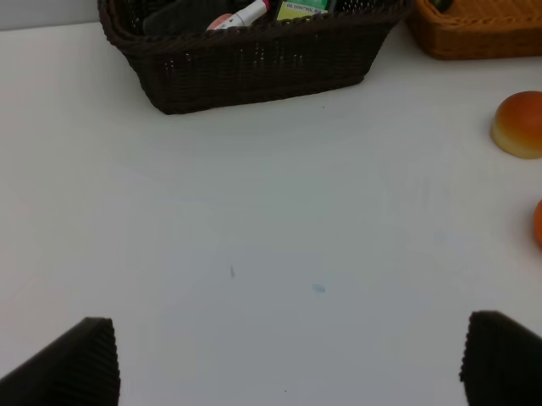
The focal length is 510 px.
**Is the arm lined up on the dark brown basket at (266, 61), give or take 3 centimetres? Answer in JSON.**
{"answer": true}

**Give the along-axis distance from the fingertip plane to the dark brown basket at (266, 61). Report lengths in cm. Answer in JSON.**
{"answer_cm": 41}

